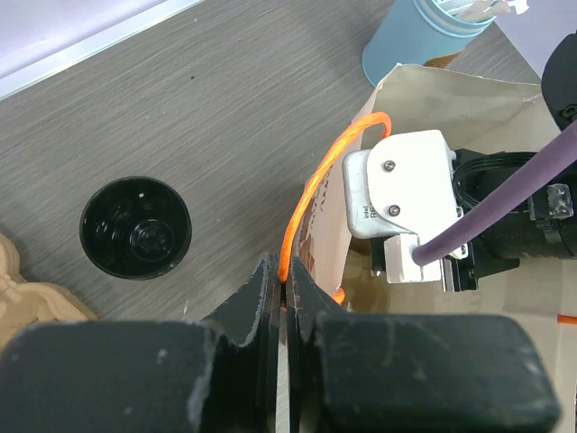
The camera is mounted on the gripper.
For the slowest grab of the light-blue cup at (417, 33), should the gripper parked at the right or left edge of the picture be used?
Left.
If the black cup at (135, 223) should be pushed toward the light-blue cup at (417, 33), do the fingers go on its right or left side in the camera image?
Left.
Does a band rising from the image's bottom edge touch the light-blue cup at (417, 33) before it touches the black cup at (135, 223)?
No.
